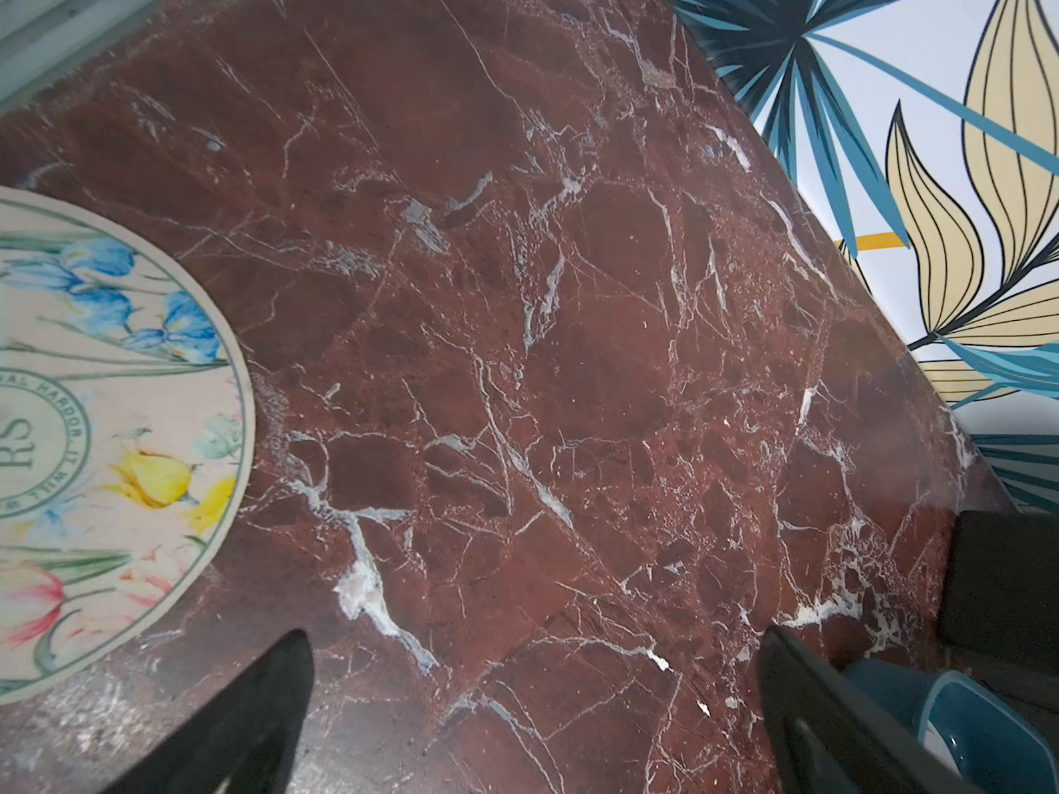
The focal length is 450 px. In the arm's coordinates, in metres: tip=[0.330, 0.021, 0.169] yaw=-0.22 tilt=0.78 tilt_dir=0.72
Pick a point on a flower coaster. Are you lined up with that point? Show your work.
Flower coaster: pixel (31, 424)
Spot straight below the gripper: (381, 537)
Offset right in the picture ≈ -0.131 m
Offset up in the picture ≈ 0.049 m
Picture right, in the arm's axes = (cos(yaw), sin(yaw)) = (cos(-0.22), sin(-0.22)) = (0.976, -0.218)
Picture up, in the arm's axes = (-sin(yaw), cos(yaw)) = (0.218, 0.976)
Move = offset right · picture right + offset up · picture up = -0.131 · (0.976, -0.218) + 0.049 · (0.218, 0.976) = (-0.117, 0.076) m
New position = tip + move = (0.330, 0.021) + (-0.117, 0.076) = (0.213, 0.097) m
Length of the move = √((-0.117)² + 0.076²) = 0.140 m
Lined up (within 0.02 m)? 0.140 ≥ 0.02, so no
